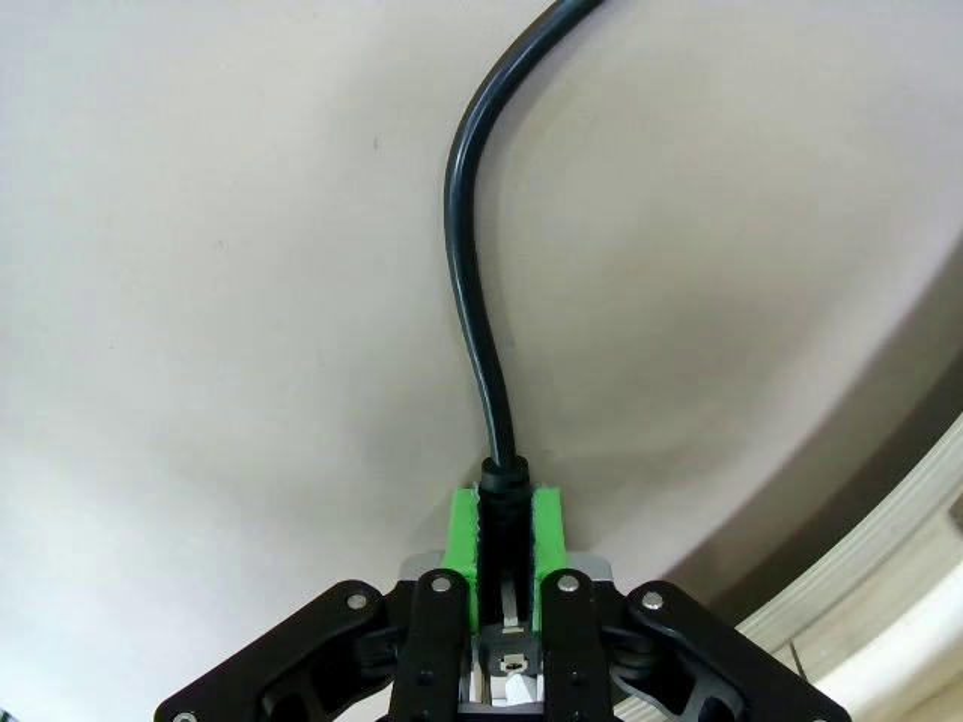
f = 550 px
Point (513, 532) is 2 cm above the table.
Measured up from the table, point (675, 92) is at 0 cm.
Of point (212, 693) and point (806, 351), point (212, 693) is higher.
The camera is 12 cm above the table.
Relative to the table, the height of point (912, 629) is 7 cm.
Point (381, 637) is 6 cm above the table.
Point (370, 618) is 6 cm above the table.
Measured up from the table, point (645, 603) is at 6 cm.
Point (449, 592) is 5 cm above the table.
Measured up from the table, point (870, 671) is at 7 cm.
